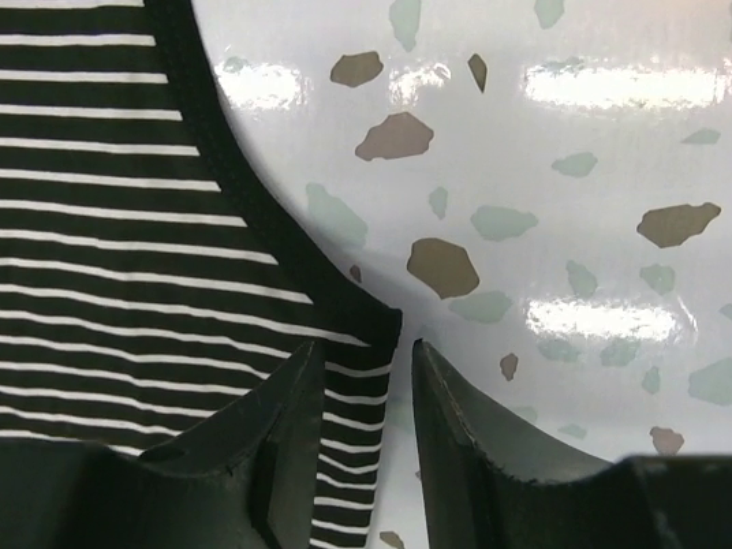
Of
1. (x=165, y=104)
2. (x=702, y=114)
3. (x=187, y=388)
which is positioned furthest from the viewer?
(x=187, y=388)

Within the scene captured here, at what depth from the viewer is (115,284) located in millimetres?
170

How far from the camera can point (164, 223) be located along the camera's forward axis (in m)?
0.161

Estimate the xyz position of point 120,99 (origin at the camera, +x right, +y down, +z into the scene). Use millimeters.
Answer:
(-70, -50, 153)

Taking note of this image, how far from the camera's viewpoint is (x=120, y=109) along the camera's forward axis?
0.506 feet

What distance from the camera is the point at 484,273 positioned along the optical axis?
0.151m

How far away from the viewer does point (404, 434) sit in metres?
0.170

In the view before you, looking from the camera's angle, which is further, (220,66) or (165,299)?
(165,299)

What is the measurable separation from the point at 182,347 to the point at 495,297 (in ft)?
0.325

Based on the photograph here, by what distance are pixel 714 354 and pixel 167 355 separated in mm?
164

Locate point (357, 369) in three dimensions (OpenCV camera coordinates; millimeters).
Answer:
(-3, 29, 161)

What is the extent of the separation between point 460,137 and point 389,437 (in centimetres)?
9.5

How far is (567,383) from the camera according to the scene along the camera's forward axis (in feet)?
0.512

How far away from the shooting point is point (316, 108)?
147 millimetres

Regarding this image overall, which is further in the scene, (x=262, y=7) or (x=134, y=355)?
(x=134, y=355)

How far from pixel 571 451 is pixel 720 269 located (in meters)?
0.097

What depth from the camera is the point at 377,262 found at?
156 mm

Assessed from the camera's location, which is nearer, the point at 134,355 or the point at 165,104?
the point at 165,104

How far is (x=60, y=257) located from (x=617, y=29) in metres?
0.172

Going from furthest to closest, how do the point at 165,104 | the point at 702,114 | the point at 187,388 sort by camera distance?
the point at 187,388 > the point at 165,104 > the point at 702,114

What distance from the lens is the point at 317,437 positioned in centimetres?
12.8

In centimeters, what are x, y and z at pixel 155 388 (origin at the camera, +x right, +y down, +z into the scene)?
(-7.0, 3.8, 17.8)

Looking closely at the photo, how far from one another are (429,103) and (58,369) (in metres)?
0.150
